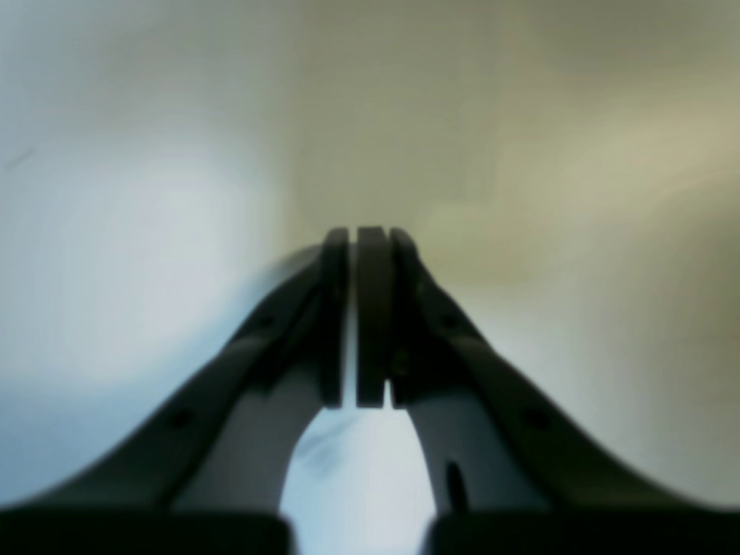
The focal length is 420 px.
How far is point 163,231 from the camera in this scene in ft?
0.42

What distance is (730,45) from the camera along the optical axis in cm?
11.3

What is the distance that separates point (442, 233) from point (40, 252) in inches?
5.10

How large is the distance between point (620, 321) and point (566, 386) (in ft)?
0.08

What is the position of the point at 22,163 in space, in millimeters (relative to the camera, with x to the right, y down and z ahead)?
(-112, -37, 133)

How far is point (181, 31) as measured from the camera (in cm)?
12.4

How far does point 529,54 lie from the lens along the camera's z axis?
118 millimetres

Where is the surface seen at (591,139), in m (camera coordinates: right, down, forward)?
(0.062, -0.039, 0.118)

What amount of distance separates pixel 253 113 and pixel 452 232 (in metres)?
0.07

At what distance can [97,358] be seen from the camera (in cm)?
13.6

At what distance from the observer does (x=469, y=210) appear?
12.2 cm

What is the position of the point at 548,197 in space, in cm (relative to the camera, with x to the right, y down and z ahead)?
(5.1, -2.3, 12.0)

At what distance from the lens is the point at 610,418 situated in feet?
0.40

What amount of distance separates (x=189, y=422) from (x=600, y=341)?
0.365 ft

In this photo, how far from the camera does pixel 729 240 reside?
11.7 centimetres

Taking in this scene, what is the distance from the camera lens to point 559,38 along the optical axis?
11.8 centimetres

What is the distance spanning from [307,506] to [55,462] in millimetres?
90

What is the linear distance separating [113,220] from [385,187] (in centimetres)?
8.6
